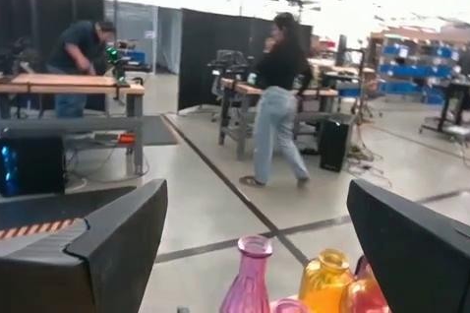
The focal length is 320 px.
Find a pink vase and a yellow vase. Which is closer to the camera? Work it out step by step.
Pink vase: at (247, 294), depth ≈ 29.9 cm
Yellow vase: at (327, 277), depth ≈ 35.9 cm
Compare the depths: 29.9 < 35.9
Closer to the camera: pink vase
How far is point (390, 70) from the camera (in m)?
5.280
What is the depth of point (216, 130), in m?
4.725
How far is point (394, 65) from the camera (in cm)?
523.7
